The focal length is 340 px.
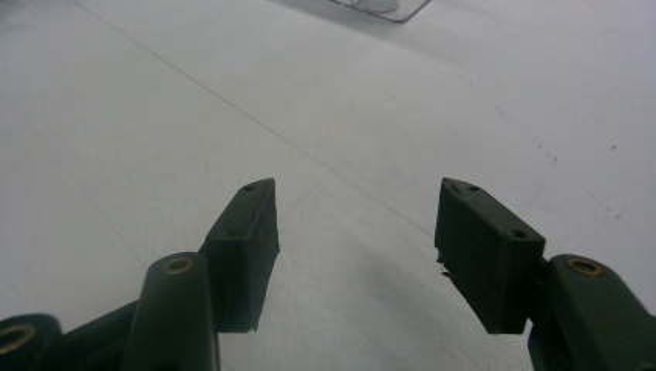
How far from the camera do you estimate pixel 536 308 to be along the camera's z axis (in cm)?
6.9

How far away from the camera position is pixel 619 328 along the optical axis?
52mm

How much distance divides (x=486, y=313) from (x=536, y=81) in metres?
0.17

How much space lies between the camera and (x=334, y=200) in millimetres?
168

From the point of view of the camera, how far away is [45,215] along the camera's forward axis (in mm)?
179

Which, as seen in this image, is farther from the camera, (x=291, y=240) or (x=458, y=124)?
(x=458, y=124)

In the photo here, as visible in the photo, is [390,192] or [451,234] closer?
[451,234]

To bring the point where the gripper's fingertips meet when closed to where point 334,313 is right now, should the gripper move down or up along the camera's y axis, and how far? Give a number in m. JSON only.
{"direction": "down", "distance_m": 0.046}

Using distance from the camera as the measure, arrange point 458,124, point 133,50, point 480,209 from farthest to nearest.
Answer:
point 133,50 → point 458,124 → point 480,209

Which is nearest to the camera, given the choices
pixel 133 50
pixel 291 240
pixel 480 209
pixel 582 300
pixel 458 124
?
pixel 582 300

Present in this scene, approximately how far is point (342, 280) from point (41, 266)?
0.484ft

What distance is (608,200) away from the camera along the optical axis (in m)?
0.15

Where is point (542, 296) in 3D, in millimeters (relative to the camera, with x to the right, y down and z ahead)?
(44, 23, 68)

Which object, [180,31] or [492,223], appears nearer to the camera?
[492,223]

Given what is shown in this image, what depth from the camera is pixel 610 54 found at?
20.3 centimetres

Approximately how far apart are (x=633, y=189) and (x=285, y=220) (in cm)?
16.4

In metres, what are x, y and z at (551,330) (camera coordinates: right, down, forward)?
(0.042, 0.027, 0.063)

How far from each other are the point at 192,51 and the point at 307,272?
0.19m

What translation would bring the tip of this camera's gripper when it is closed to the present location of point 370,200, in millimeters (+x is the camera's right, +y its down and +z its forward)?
(12, 1, 53)

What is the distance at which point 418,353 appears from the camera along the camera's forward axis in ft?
0.42

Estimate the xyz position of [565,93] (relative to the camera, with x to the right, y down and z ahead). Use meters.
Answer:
(0.136, -0.052, 0.190)

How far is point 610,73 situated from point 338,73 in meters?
0.16

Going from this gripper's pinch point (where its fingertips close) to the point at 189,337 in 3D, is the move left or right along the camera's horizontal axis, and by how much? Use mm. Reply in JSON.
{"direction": "left", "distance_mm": 30}

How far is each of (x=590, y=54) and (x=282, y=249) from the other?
0.22m

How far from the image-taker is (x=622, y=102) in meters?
0.18

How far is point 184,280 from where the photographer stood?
0.208 ft

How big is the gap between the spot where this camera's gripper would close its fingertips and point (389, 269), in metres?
0.05
